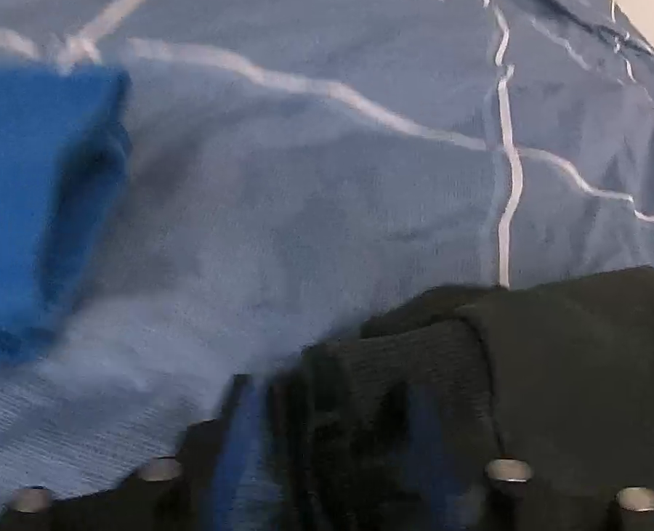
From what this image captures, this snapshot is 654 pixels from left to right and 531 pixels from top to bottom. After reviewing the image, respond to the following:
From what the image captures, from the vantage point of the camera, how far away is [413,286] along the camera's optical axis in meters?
0.232

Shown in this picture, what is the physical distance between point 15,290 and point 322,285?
139 millimetres

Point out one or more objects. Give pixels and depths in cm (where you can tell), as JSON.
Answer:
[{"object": "folded dark pants", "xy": [578, 390]}, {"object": "blue checked duvet", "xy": [338, 158], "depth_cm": 26.2}]

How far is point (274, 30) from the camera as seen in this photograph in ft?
0.996

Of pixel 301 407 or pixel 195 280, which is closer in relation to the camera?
pixel 301 407

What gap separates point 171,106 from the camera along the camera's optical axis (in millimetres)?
251

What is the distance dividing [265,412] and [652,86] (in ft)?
2.700

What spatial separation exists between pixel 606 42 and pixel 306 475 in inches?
33.27

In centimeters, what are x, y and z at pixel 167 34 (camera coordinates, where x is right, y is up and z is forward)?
(-11.4, 16.5, 27.4)

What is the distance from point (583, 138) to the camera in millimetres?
343

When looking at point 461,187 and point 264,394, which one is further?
point 461,187

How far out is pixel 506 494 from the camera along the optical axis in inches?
2.69

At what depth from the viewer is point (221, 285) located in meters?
0.201

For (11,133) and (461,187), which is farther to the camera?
(461,187)

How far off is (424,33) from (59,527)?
1.346ft

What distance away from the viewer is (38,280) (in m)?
0.115

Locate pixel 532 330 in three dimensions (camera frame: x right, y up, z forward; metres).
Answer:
(0.077, -0.024, 0.154)

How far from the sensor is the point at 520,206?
28.3cm
